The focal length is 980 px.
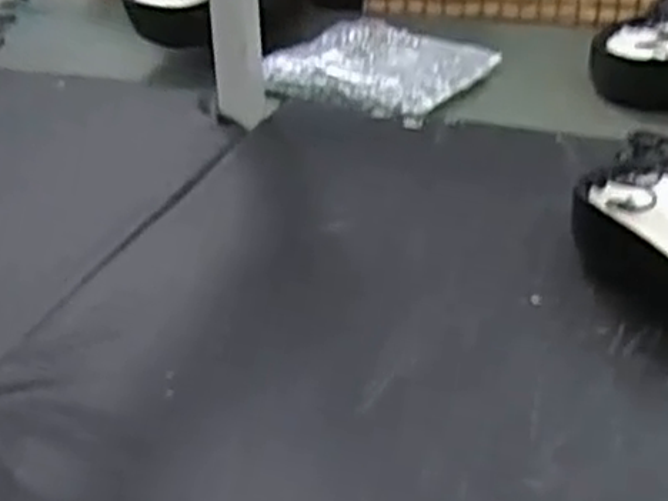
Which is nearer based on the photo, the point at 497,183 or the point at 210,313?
the point at 210,313

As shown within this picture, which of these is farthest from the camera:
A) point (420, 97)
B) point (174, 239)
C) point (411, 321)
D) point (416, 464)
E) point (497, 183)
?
point (420, 97)

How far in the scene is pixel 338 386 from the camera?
26.86 inches

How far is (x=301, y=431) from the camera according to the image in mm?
646

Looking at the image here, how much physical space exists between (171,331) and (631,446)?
34.5cm

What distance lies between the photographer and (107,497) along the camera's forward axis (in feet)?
1.997

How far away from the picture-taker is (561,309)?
77.8 cm

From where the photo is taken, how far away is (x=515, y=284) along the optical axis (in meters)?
0.806

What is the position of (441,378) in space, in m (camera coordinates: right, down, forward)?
(0.076, 0.090, 0.684)

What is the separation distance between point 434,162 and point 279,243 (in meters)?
0.230

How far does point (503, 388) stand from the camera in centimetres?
67.4

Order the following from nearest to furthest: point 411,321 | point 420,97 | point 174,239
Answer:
1. point 411,321
2. point 174,239
3. point 420,97

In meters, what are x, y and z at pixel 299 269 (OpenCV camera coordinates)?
(-0.028, 0.016, 0.822)

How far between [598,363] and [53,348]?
1.308 feet

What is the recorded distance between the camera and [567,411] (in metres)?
0.653

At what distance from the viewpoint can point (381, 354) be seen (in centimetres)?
71.4

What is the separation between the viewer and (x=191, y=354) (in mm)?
723

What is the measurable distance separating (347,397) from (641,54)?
714 millimetres

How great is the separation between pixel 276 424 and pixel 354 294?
0.529ft

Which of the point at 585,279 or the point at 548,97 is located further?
the point at 548,97

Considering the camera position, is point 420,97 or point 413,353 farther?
point 420,97

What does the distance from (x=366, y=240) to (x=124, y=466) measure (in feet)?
1.053

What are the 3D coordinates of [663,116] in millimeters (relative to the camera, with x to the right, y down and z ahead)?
(413, -168, 1207)
